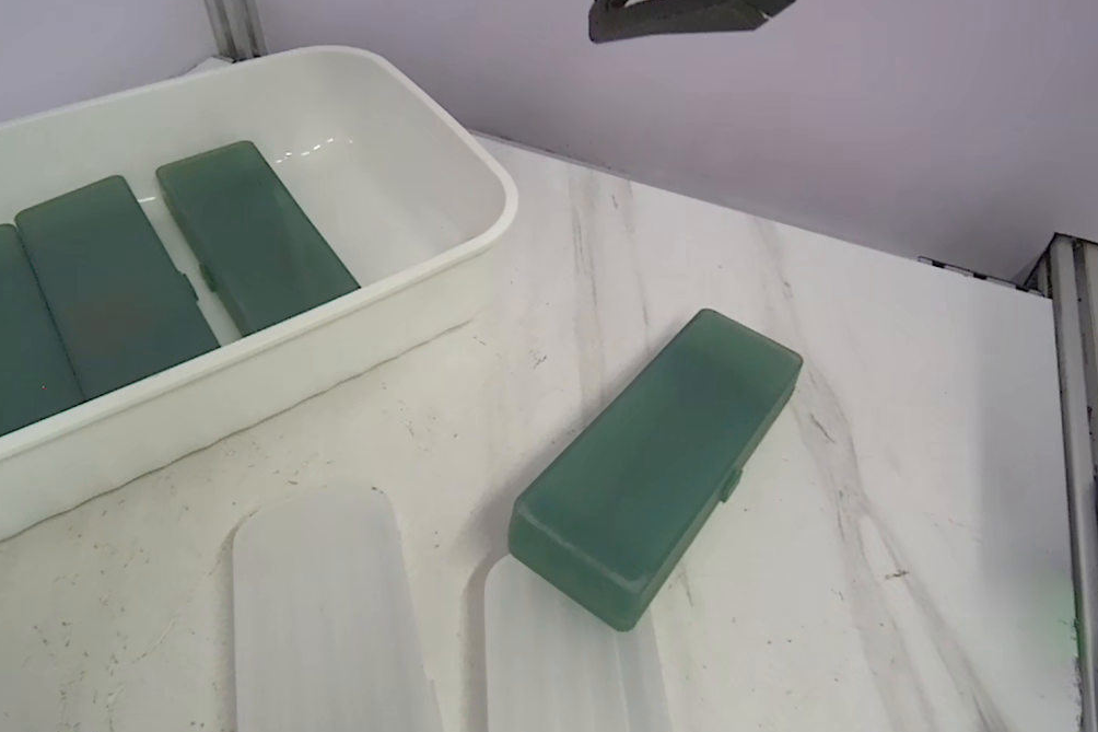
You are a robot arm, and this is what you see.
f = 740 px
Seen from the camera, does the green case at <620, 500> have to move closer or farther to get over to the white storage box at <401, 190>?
Farther.
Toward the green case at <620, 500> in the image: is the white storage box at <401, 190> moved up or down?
Down.
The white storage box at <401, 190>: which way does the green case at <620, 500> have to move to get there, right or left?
Left.
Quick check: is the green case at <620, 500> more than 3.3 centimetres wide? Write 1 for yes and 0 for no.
1
